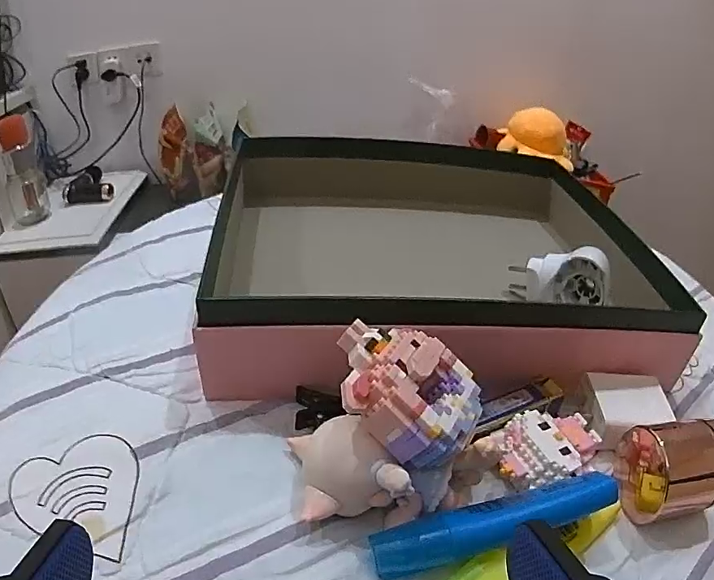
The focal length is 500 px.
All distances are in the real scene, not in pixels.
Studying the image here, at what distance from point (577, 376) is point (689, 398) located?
0.099 m

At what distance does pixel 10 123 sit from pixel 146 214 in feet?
1.289

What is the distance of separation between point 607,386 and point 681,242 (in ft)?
5.218

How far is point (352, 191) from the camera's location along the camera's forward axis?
42.8 cm

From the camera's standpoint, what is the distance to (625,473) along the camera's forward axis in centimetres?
20.4

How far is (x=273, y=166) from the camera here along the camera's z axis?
0.410 metres

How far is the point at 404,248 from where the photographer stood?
369 millimetres

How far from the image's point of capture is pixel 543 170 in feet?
1.425

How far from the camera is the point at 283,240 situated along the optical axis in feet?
1.205

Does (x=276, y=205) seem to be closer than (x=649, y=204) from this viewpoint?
Yes

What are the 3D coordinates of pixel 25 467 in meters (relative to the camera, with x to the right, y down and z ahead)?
(-0.152, 0.077, 0.183)

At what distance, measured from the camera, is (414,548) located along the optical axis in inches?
6.38

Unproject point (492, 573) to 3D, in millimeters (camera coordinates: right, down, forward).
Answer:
(53, 101, 158)

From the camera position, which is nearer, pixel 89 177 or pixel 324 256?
pixel 324 256

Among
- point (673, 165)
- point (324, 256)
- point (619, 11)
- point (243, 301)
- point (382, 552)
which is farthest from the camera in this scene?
point (673, 165)

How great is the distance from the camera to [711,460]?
0.178 m

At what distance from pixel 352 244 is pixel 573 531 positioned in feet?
0.822

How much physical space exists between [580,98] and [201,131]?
3.205ft

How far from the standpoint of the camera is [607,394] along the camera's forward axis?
0.237 meters

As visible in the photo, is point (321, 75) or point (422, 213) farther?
point (321, 75)

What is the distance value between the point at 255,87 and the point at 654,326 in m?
1.119

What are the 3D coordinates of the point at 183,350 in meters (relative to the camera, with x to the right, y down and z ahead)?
(-0.095, 0.032, 0.263)

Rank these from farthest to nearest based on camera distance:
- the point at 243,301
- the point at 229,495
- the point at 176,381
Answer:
the point at 176,381 → the point at 243,301 → the point at 229,495
